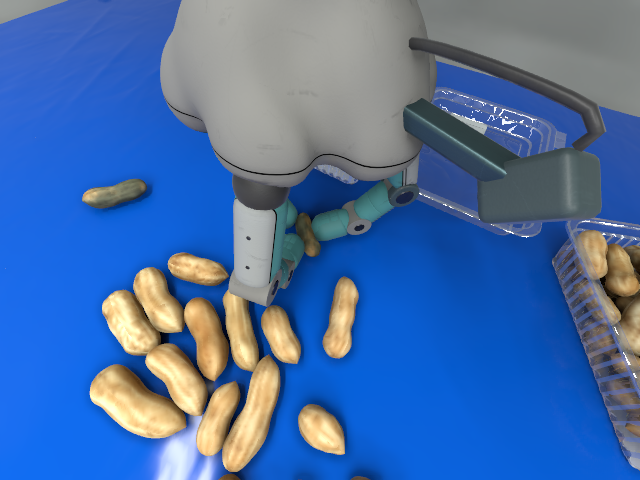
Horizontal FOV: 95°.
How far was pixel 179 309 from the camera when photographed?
18.4 centimetres

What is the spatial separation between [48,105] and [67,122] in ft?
0.13

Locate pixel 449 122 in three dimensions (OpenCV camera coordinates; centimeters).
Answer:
(4.2, -3.8, 9.5)

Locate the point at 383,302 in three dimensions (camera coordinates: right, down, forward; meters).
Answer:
(0.046, 0.045, 0.213)

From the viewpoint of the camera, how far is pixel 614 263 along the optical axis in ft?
0.68

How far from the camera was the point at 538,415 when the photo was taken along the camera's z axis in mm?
180

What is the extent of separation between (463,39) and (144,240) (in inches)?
52.23

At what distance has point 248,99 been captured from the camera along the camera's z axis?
9.0cm

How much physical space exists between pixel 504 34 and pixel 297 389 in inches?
53.61

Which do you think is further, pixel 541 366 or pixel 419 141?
pixel 541 366

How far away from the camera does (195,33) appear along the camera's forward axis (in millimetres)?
89

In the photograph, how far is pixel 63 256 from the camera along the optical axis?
211 millimetres

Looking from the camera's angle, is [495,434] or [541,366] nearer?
[495,434]

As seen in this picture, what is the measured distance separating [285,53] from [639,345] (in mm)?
253

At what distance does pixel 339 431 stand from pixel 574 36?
140.5 cm

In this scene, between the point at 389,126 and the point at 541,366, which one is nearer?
the point at 389,126

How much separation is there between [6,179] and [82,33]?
0.27 m

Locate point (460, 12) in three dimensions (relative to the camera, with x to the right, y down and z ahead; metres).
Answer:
(0.497, -0.804, 1.041)

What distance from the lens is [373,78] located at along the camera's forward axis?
0.297 feet

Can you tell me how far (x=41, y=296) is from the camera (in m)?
0.19

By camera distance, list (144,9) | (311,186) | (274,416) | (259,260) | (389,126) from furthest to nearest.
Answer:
(144,9)
(311,186)
(274,416)
(259,260)
(389,126)

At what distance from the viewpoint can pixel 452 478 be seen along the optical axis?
158mm

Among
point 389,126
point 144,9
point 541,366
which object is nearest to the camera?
point 389,126
